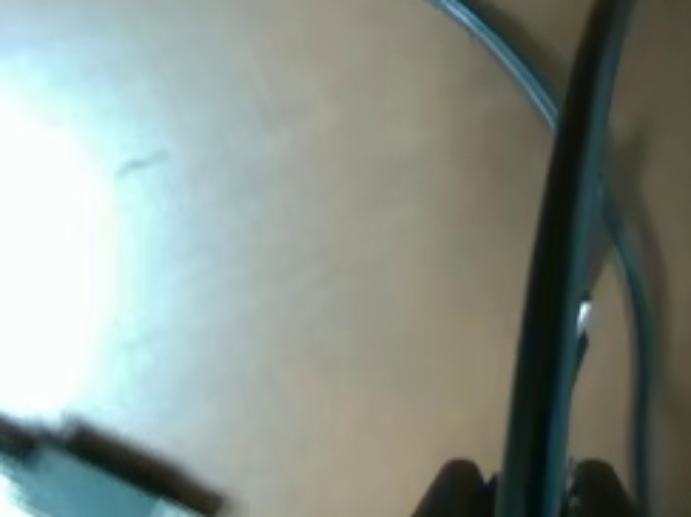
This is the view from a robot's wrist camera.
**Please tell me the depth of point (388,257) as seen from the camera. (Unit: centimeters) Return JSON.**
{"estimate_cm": 19.8}

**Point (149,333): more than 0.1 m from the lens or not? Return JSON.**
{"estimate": true}

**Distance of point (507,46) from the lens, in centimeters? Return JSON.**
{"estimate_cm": 18.6}

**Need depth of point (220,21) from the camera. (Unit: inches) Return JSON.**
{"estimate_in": 7.2}

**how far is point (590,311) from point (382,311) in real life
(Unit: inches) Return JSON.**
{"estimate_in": 1.8}

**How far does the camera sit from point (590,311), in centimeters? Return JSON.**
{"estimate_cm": 20.5}

